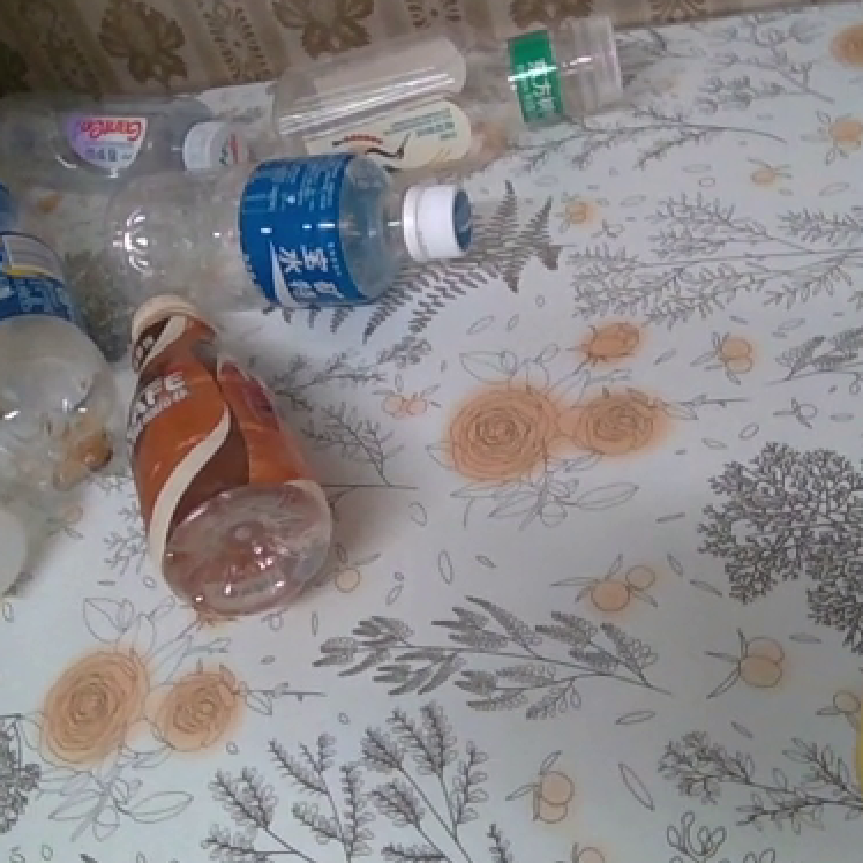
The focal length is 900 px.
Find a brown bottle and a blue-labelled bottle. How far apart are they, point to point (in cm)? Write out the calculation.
Brown bottle: at (238, 518), depth ≈ 27.5 cm
Blue-labelled bottle: at (298, 231), depth ≈ 36.2 cm
Gap in the image plane ≈ 10.2 cm
Depth gap = 36.2 − 27.5 = 8.7 cm
Straight-line distance = √(gap in the image plane² + depth gap²) = √(10.2² + 8.7²) = 13.4 cm
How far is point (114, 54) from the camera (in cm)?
63.7
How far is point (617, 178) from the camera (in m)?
0.408
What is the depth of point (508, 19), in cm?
53.8
